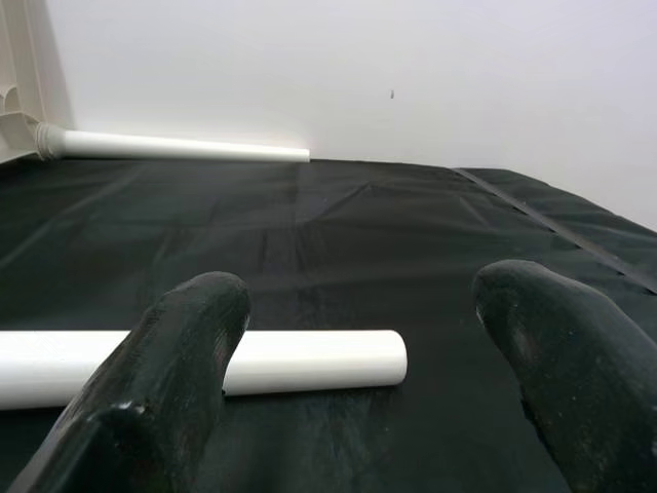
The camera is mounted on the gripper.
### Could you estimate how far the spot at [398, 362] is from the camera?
17.9 cm

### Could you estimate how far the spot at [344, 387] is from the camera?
18.0 cm

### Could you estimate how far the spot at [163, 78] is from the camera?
59.9 cm

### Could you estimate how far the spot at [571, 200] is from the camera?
52.0 cm

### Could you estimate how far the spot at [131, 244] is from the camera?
29.7 cm

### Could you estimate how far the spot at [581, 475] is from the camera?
6.4 cm

